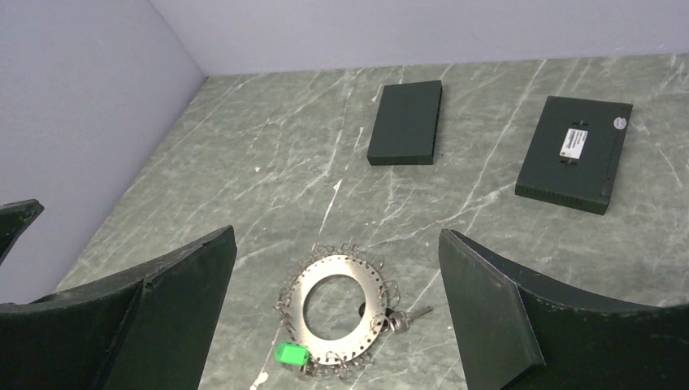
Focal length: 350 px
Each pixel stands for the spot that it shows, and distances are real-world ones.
Can you measure point <301, 253> to point <493, 137>?
Around 33.1 centimetres
Estimate the true distance between point <295, 316> and point <244, 317>.
Around 8.2 centimetres
Distance of point <244, 317> from the lens?
Around 49.5 centimetres
Compute the norm of the vector from point <209, 86> to point <96, 32>.
Around 24.6 centimetres
